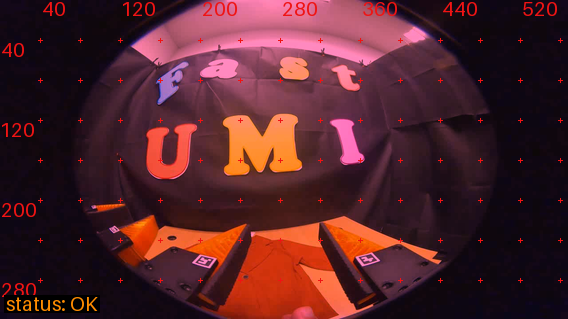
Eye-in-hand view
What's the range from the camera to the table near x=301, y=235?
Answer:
0.597 m.
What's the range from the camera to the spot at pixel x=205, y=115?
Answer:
0.582 m.
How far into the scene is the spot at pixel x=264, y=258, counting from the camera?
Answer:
0.402 m.
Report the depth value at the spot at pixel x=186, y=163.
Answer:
0.554 m.
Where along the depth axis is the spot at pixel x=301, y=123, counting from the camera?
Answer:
0.682 m.
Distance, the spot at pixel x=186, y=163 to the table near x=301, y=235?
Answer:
0.669 m.
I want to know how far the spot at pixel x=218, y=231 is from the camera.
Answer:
0.623 m.
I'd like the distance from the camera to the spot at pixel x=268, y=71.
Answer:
0.665 m.
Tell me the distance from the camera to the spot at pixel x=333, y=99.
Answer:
0.749 m.
